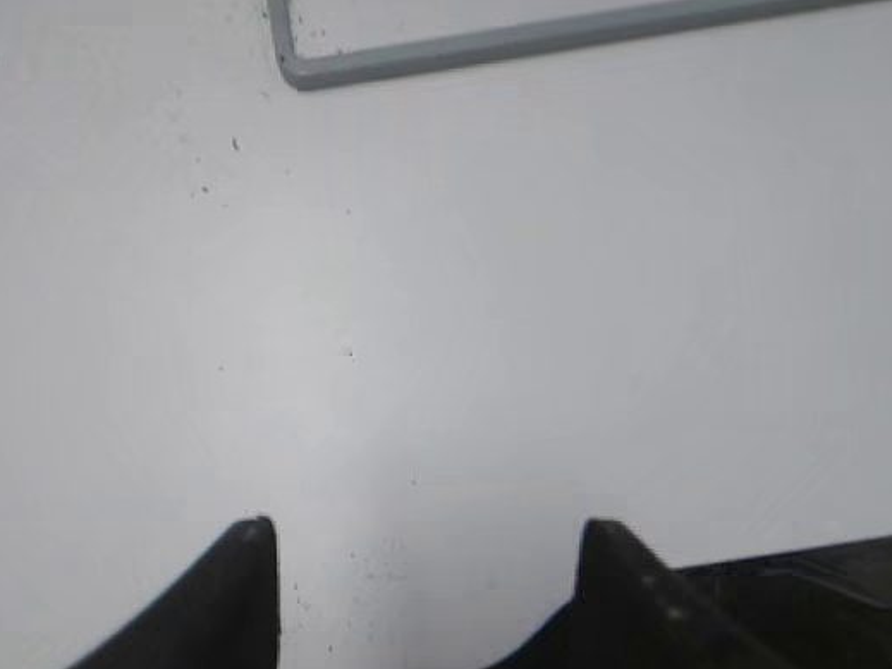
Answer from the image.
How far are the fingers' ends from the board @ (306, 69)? 0.27 m
